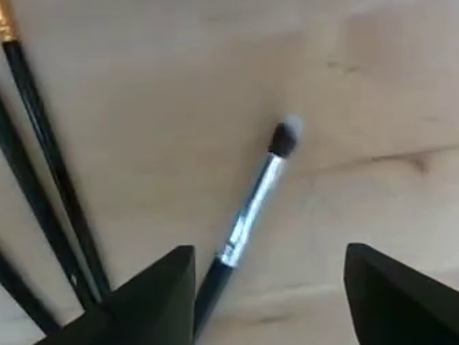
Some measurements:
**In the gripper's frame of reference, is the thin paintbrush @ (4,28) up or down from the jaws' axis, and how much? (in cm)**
Up: 5 centimetres

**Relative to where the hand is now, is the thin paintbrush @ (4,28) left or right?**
Left

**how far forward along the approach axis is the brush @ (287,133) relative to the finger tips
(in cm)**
4 centimetres

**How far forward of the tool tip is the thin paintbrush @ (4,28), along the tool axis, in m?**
0.05 metres

